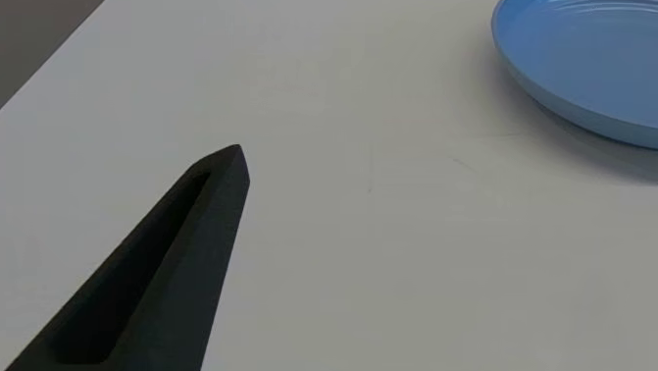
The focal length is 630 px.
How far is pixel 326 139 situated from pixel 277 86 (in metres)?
0.062

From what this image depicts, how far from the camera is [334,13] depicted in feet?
1.482

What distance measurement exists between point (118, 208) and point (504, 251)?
0.179 meters

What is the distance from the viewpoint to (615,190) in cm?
28.6

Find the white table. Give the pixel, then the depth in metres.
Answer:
(367,299), 0.257 metres

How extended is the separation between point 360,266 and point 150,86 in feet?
0.636

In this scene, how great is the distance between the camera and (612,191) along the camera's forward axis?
0.287m

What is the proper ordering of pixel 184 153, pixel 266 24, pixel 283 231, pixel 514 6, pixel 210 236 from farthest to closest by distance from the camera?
pixel 266 24 > pixel 514 6 > pixel 184 153 > pixel 283 231 > pixel 210 236

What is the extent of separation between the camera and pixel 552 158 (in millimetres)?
309

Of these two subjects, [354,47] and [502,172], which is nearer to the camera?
[502,172]

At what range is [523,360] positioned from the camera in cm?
22.5

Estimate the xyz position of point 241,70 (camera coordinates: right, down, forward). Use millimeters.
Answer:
(-51, -70, 402)

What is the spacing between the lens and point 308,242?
28.5 cm

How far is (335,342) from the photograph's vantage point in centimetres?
24.3

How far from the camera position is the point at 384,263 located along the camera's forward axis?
27.1 centimetres

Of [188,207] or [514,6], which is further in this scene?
[514,6]

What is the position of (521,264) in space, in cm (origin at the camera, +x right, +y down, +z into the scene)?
(8.2, 3.4, 26.0)

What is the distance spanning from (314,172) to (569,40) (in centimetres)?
19.3
